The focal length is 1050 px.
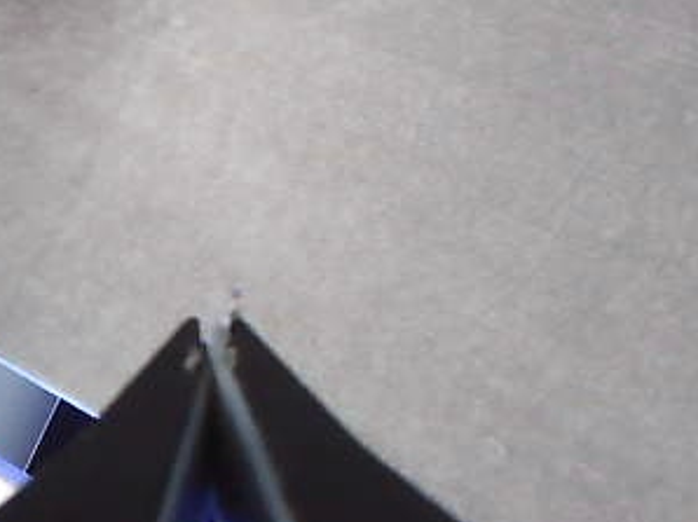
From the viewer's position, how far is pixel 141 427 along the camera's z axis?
0.327ft

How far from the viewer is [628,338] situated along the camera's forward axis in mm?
377

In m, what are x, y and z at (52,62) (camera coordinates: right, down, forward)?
(-0.126, -0.084, 0.435)

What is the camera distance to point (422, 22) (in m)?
0.40

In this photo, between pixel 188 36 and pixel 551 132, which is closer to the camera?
pixel 551 132

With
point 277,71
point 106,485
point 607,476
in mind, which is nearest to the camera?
point 106,485

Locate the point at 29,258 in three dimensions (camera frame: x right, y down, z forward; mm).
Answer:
(-132, 0, 429)

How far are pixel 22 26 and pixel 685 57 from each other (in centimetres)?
26.6

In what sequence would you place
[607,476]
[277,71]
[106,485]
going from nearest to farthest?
1. [106,485]
2. [607,476]
3. [277,71]

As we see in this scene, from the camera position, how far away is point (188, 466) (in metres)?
0.10

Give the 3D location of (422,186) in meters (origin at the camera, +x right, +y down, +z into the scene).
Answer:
(0.027, -0.028, 0.396)

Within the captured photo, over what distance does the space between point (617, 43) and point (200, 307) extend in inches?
7.17

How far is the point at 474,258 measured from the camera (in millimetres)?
389

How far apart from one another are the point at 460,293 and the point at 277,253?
7.0 cm

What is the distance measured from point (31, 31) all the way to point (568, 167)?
0.23m

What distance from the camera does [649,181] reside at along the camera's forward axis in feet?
1.24

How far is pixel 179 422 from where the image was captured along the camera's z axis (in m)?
0.10

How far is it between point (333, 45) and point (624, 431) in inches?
6.77

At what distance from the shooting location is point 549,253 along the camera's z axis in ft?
1.26

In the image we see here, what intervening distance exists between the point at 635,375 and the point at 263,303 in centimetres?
13.2

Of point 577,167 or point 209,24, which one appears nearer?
point 577,167

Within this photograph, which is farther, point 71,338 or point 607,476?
point 71,338

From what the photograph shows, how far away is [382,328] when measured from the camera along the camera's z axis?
39.4 centimetres
